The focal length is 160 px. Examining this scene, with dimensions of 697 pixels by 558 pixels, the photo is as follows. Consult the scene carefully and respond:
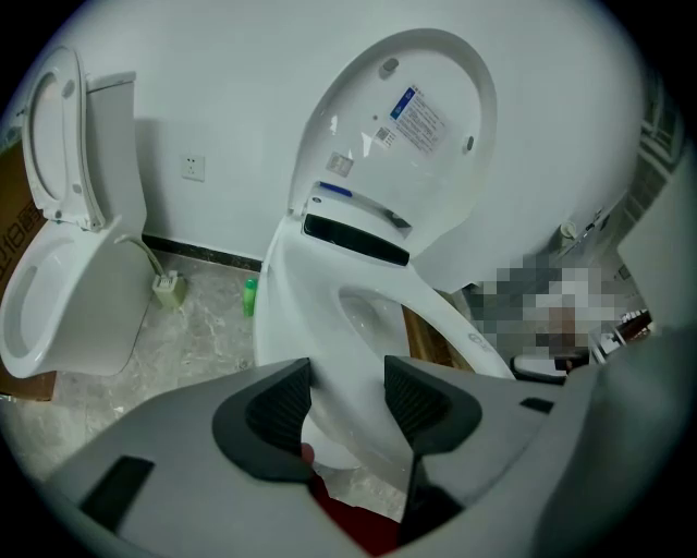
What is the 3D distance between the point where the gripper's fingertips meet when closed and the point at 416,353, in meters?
0.90

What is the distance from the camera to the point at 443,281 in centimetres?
103.1

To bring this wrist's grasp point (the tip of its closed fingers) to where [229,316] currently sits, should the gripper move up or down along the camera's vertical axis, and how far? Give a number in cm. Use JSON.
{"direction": "down", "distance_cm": 10.4}

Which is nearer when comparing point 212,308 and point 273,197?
point 273,197

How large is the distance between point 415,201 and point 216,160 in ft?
1.89

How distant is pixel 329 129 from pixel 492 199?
70.3cm

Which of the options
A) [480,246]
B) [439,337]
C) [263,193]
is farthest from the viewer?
[439,337]

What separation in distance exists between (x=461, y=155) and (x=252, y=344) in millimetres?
922

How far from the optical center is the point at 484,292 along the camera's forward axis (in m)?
1.12

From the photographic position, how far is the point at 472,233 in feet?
2.25

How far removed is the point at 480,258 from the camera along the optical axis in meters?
0.86

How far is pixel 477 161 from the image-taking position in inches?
12.18

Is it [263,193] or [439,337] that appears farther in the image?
[439,337]

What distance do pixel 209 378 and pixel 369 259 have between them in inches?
26.73

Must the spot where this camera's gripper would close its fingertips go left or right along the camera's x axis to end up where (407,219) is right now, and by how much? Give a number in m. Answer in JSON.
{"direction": "right", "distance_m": 0.164}

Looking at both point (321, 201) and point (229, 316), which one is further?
point (229, 316)

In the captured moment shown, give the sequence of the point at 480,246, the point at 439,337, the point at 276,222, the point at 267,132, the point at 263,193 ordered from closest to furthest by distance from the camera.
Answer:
the point at 267,132, the point at 263,193, the point at 276,222, the point at 480,246, the point at 439,337

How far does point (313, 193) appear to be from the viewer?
1.193 ft

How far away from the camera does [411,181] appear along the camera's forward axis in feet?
1.16

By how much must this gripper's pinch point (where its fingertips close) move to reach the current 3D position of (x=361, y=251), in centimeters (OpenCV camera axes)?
(2.5, -11.5, 25.9)

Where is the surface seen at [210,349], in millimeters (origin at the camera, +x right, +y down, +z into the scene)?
(-511, 268, 491)

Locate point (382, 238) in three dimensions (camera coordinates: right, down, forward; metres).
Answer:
(0.092, -0.101, 0.403)

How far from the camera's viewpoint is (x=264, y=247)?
25.06 inches

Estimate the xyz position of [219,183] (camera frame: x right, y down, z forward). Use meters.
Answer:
(-0.395, -0.295, 0.397)

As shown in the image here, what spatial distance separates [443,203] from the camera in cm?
39.7

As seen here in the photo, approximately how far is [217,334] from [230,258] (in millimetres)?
332

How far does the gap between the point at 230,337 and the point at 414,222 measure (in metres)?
0.77
